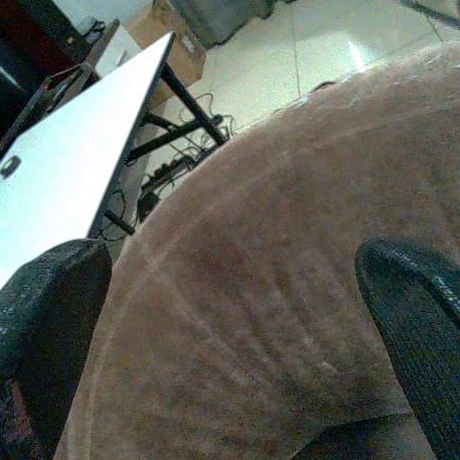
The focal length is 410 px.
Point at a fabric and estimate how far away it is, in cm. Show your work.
Position in the image: (238, 348)
Edge pixels: (247, 130), (357, 421)
Size in pixels = sqrt((357 - 247)**2 + (421 - 130)**2) = 311 px
Actual size ~ 37.9 cm
Depth = focal length * actual size / size in pixels = 410 * 37.9 / 311 = 50.0 cm
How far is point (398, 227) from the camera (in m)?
0.375
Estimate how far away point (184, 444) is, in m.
0.463
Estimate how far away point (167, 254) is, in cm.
47.2
